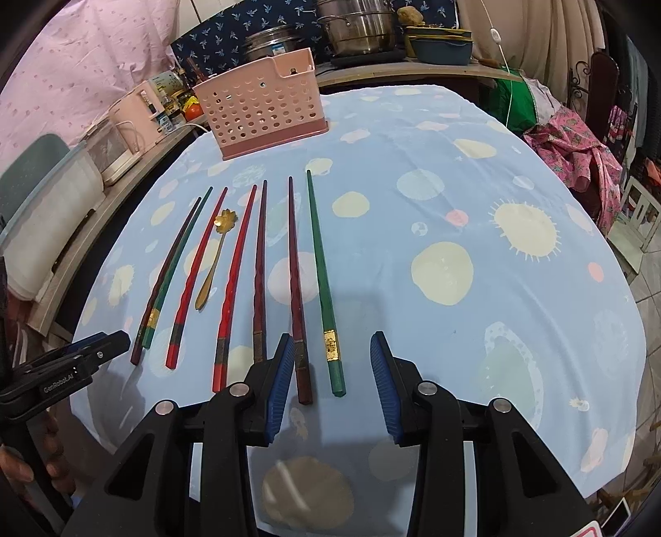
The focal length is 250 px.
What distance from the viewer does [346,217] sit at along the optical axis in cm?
21.7

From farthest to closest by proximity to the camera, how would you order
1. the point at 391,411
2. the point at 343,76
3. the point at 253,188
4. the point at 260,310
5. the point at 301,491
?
the point at 343,76
the point at 253,188
the point at 260,310
the point at 301,491
the point at 391,411

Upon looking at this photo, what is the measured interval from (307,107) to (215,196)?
19.2 cm

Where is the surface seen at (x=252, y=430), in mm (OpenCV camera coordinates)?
(-23, 45, 63)

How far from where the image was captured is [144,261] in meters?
0.265

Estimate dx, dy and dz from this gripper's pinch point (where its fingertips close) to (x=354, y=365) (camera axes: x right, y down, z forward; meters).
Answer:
(0.012, 0.014, 0.013)

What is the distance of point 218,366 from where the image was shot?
155 mm

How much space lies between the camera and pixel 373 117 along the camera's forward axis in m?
0.351

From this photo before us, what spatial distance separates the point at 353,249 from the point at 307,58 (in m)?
0.348

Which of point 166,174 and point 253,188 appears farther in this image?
point 166,174

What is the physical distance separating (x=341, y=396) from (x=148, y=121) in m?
0.982

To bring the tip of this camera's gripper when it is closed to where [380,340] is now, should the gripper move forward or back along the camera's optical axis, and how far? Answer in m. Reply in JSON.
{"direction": "back", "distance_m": 0.022}

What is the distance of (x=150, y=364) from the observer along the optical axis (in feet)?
0.566

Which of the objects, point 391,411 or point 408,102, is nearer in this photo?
point 391,411

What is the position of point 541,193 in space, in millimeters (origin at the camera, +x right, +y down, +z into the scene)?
(212, -86, 184)

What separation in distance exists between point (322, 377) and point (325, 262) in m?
0.086

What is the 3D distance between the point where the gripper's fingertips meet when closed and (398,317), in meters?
0.048

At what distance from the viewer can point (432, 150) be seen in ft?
0.834

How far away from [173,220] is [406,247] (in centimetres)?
30.7

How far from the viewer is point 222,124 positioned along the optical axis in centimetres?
32.6

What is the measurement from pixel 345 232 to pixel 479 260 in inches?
4.24

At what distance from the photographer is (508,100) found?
1.904 feet

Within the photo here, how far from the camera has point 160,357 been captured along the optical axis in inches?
6.87

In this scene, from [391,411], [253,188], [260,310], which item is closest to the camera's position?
[391,411]

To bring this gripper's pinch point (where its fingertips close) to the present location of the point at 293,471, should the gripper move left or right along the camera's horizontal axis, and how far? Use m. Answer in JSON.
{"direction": "left", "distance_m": 0.022}

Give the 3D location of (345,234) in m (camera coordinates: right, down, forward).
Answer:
(0.011, -0.035, 0.206)

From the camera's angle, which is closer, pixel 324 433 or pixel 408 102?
pixel 324 433
